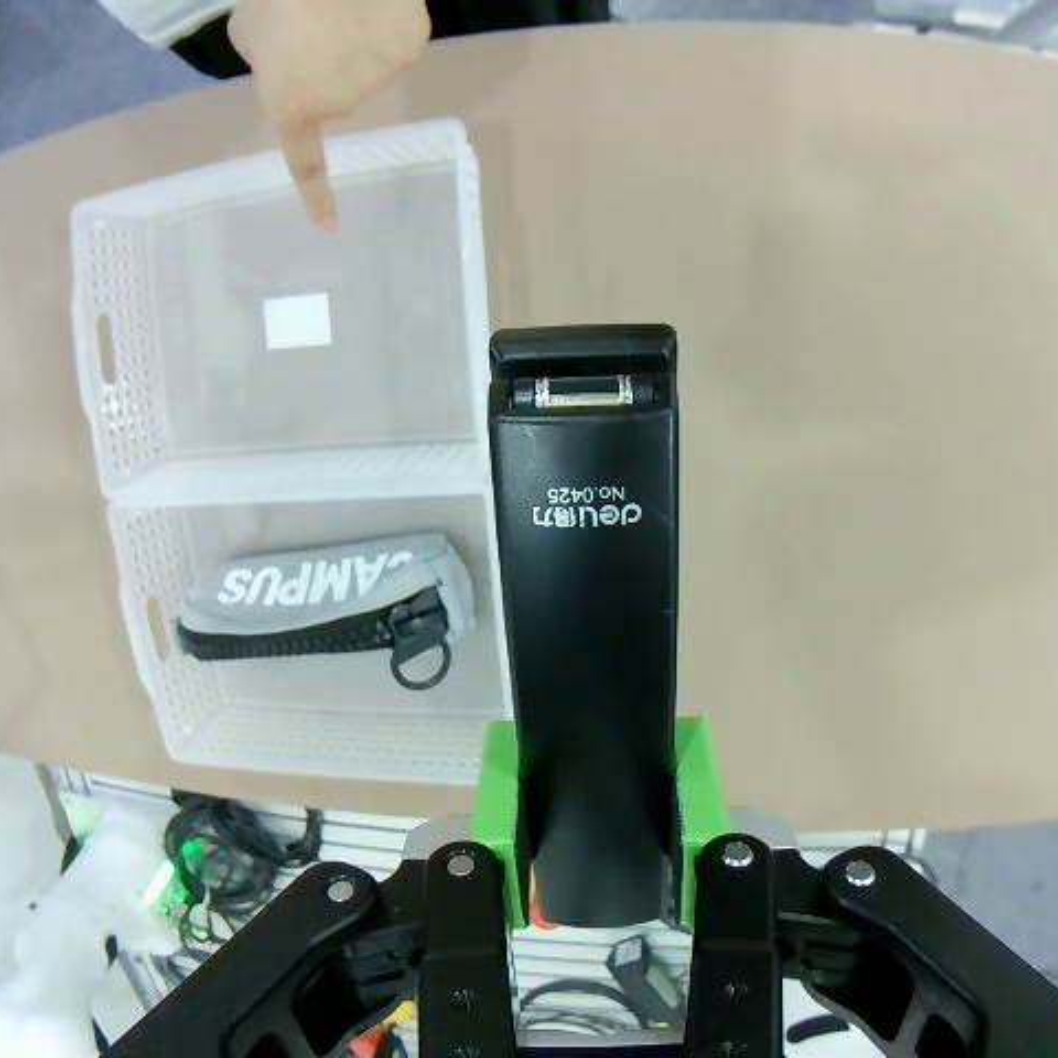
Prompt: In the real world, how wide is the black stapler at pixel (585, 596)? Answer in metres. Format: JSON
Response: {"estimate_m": 0.024}

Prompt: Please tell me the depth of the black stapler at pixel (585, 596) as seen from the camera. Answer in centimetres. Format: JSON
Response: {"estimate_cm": 11.1}

